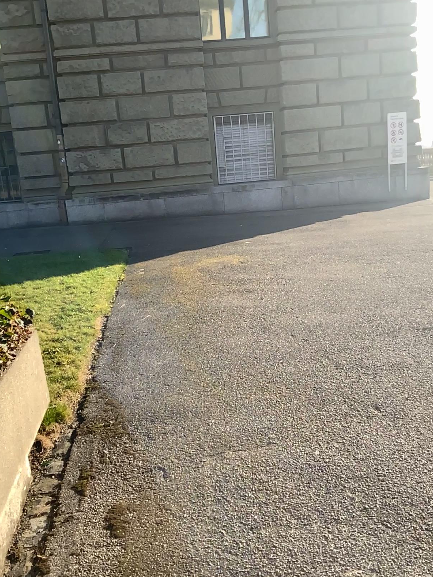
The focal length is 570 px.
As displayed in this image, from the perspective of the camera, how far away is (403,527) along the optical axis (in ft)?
7.09

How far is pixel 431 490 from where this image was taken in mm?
2349

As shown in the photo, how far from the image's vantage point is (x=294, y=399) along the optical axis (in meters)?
3.23

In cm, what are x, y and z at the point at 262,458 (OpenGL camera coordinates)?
(21, -80, -268)

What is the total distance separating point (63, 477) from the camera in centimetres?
268

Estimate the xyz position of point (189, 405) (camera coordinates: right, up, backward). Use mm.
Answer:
(-153, -666, -3272)

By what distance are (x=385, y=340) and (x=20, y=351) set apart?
2.44 m

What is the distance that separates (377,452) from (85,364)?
206cm

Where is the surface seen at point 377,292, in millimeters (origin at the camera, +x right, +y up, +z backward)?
(1405, -35, -4962)

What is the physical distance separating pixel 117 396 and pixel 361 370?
1.50 meters

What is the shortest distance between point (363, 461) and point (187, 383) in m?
1.29

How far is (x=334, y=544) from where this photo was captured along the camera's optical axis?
211cm

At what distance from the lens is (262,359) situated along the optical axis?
12.5ft

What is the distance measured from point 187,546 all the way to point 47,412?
1398 millimetres

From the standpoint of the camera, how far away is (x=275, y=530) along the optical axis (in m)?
2.20

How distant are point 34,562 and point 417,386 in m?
2.17

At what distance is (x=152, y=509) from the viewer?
2.39 m

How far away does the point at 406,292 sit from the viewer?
192 inches
